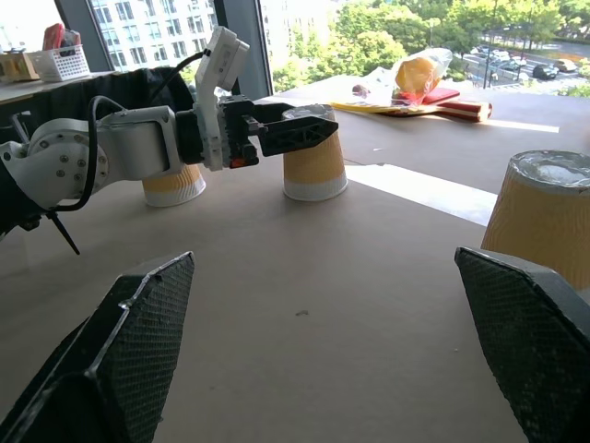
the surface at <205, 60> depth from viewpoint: 0.30m
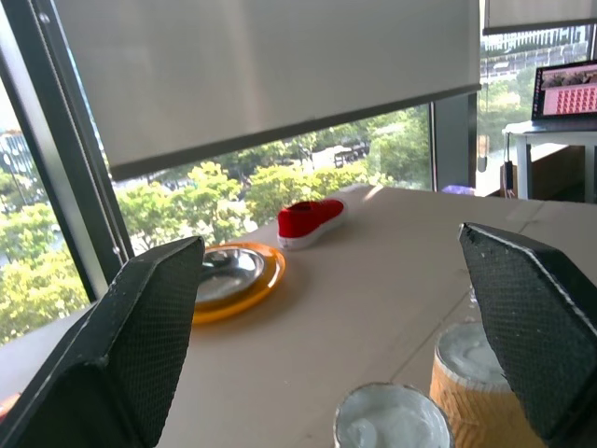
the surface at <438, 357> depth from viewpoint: 0.21m
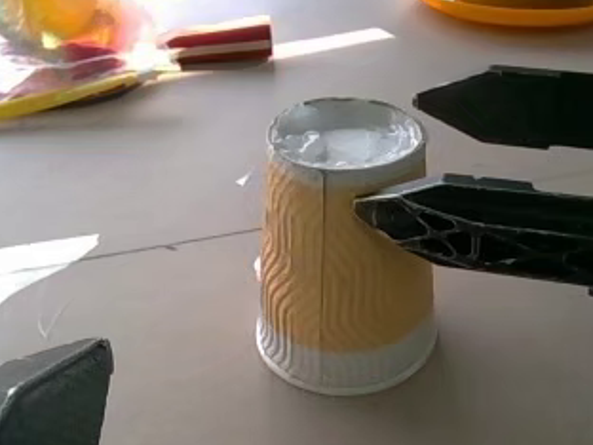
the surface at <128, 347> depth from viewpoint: 0.29m
